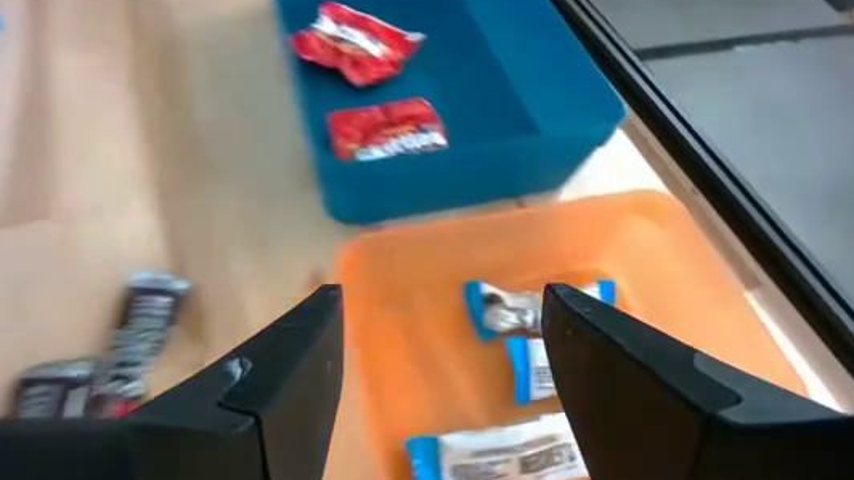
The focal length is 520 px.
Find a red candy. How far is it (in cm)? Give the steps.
Pixel: (349, 42)
Opposite edges: (304, 29), (402, 65)
Apparent size = √((402 − 304)² + (65 − 29)²) = 104 px
Actual size ≈ 7.6 cm
Distance from the camera = focal length × actual size ÷ apparent size = 520 × 7.6 ÷ 104 = 38.0 cm
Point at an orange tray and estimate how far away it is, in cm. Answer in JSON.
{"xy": [623, 236], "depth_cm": 29.5}
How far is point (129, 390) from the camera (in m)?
0.24
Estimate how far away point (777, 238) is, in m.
0.33
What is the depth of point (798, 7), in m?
2.23
